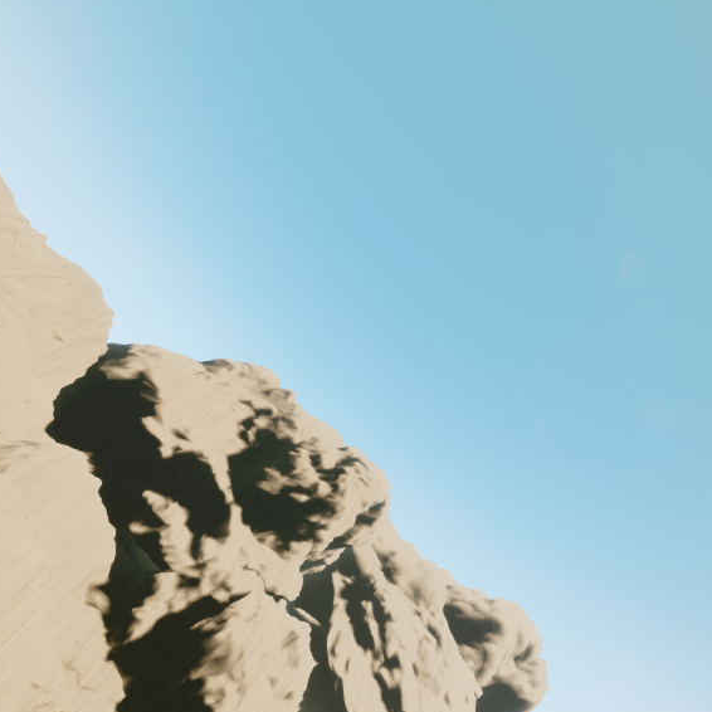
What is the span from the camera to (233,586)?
38974mm

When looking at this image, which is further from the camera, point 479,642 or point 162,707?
point 479,642

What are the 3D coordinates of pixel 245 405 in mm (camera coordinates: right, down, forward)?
(-15761, 7422, 58442)

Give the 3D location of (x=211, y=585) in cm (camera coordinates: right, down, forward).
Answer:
(-1368, 2204, 3823)

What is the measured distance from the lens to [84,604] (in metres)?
34.0

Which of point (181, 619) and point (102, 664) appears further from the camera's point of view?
point (181, 619)

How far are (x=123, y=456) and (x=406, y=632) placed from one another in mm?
45559

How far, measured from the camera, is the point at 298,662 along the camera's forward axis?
4305 centimetres

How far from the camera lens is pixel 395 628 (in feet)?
184

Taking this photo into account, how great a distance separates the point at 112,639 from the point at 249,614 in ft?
36.0

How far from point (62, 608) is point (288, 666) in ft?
76.7

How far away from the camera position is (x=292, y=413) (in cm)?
6020

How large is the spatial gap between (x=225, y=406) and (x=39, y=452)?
82.1ft

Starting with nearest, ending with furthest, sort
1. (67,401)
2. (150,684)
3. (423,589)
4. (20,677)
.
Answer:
1. (20,677)
2. (150,684)
3. (67,401)
4. (423,589)

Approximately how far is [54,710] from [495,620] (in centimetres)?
7205

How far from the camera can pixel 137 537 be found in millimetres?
39940

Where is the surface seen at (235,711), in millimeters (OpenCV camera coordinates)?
(-11250, 33515, 37147)

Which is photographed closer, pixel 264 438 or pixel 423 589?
pixel 264 438

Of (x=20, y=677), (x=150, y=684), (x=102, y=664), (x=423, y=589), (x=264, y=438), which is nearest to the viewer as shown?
(x=20, y=677)

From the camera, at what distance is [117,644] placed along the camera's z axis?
110ft

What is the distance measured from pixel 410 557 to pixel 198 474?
47.2 m

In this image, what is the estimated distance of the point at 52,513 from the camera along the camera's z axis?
1205 inches

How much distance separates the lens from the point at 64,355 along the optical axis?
4284 cm
